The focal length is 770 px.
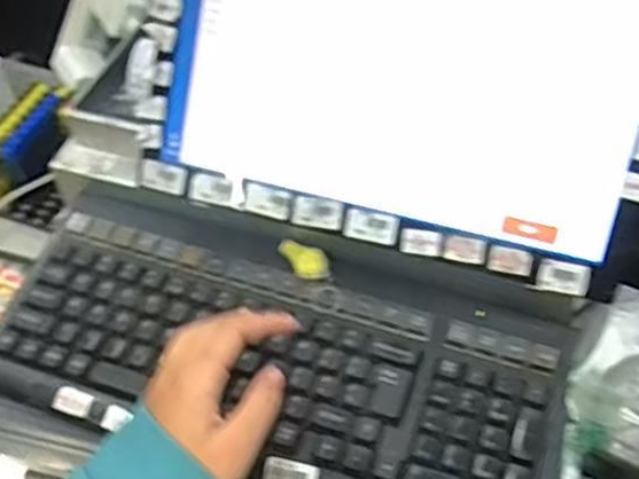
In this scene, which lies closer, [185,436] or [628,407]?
[185,436]

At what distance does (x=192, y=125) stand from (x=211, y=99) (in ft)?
0.08

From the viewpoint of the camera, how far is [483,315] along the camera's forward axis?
53.2cm

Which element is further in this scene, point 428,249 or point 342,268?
point 342,268

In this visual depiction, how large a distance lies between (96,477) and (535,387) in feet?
0.89

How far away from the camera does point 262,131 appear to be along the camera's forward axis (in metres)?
0.57

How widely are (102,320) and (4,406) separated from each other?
92 millimetres

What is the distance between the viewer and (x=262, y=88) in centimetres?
55.5

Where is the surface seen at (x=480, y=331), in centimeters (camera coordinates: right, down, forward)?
(10.9, 6.3, 52.3)

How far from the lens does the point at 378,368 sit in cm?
51.4

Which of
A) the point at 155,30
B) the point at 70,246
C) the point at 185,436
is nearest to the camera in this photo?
the point at 185,436

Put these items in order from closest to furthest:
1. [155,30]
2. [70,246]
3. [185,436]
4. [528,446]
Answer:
[185,436] → [528,446] → [155,30] → [70,246]

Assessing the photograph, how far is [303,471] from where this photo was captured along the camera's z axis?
48.8cm

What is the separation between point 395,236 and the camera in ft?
1.68

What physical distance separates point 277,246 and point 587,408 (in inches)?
10.98

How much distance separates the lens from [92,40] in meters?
0.81

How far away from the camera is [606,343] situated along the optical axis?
24.11 inches

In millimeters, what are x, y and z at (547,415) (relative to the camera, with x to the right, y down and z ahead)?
(146, 112, 490)

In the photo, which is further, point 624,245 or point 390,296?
point 390,296

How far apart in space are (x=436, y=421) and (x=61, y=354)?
0.844ft

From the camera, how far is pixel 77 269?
56.8cm

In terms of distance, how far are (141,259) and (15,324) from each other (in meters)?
0.10

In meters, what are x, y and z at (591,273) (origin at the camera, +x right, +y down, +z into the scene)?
(0.170, 0.021, 0.481)
